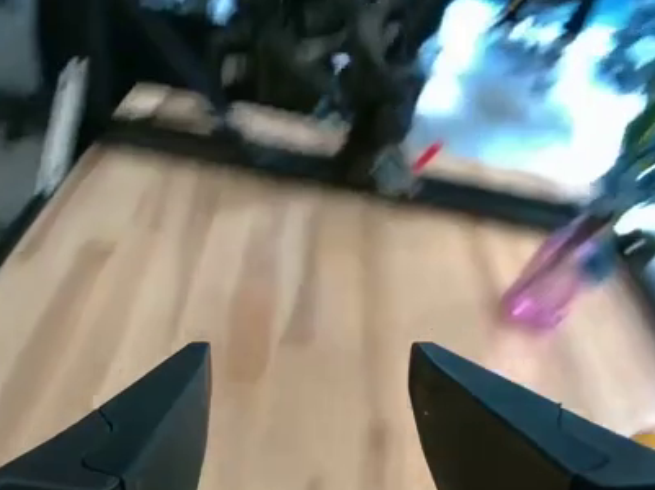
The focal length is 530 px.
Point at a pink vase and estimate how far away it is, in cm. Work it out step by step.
Location: (539, 298)
Endpoints: (519, 324), (595, 224)
Size in the image = √((595 − 519)² + (324 − 224)²) = 126 px
True size ≈ 13.6 cm
Distance = focal length × true size / size in the image = 530 × 13.6 / 126 = 57.2 cm
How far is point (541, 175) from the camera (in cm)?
83.7
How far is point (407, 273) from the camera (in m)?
0.620
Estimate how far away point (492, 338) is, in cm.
56.2
